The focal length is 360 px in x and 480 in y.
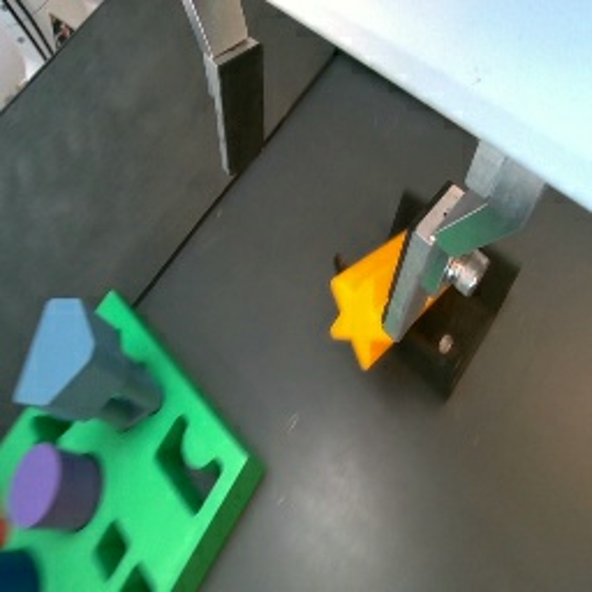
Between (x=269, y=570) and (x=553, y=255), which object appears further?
(x=553, y=255)

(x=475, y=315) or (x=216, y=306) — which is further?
(x=216, y=306)

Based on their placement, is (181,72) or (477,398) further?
(181,72)

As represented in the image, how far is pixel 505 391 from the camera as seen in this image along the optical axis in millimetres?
315

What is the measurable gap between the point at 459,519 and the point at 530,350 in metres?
0.130

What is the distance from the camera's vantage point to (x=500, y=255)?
32.0cm

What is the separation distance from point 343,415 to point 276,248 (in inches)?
6.65

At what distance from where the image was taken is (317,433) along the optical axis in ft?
1.138

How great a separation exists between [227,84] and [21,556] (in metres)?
0.359

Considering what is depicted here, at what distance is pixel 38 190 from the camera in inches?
16.09

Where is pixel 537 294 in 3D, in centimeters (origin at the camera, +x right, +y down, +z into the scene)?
(23.2, -0.3, 33.5)

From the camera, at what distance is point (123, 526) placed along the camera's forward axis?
0.315m

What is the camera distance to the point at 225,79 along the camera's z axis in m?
0.139

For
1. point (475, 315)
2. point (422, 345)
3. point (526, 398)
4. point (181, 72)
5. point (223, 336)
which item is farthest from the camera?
point (181, 72)

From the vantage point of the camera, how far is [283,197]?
45.7 centimetres

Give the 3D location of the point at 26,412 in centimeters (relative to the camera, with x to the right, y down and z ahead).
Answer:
(-28.3, 9.2, 38.6)

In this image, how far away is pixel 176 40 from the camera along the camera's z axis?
439 millimetres

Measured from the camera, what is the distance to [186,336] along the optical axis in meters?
0.425

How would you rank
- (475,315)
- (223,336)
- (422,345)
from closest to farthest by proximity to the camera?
(422,345), (475,315), (223,336)

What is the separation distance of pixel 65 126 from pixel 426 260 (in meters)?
0.449

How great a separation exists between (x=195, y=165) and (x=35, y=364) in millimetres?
263

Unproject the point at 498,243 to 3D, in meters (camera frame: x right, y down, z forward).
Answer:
(0.211, -0.042, 0.363)

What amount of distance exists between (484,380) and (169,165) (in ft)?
1.291
